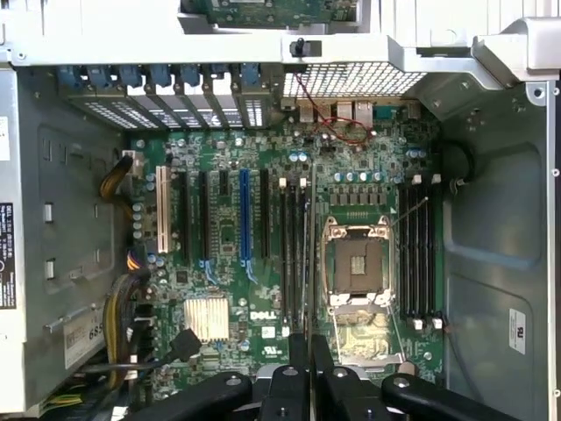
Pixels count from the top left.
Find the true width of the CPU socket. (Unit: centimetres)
7.3 centimeters.
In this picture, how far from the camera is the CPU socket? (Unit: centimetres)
36.1 centimeters.
